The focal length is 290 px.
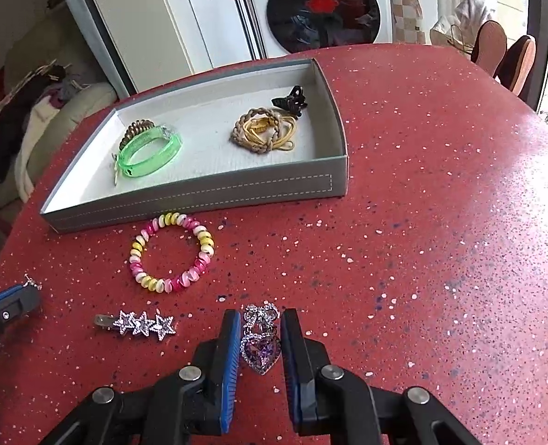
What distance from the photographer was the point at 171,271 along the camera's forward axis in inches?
7.41

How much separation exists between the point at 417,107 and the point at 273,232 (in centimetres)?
22.3

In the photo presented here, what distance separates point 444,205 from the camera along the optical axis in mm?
183

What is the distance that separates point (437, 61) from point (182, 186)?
0.445 meters

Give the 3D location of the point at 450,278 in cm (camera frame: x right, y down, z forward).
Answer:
(10.8, 3.1, 14.8)

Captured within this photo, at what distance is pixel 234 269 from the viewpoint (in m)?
0.180

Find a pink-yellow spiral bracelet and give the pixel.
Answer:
(172, 253)

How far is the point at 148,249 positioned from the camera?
206 millimetres

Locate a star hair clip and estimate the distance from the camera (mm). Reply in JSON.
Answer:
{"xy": [141, 323], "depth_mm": 156}

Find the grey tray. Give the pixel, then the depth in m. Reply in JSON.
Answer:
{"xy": [196, 197], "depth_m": 0.204}

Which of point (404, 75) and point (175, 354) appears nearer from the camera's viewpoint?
point (175, 354)

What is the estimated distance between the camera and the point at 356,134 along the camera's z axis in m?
0.251

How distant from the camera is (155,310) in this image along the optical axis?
171 mm

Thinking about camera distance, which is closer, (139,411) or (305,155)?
(139,411)

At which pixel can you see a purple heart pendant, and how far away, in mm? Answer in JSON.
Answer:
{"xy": [261, 350], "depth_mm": 111}

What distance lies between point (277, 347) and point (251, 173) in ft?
0.373

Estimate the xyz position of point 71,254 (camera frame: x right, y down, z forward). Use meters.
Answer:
(-0.192, 0.027, 0.223)

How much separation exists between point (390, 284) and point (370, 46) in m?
0.452

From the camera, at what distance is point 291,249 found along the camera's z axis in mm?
183

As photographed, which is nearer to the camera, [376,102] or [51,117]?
[376,102]

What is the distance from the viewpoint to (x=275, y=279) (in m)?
0.171
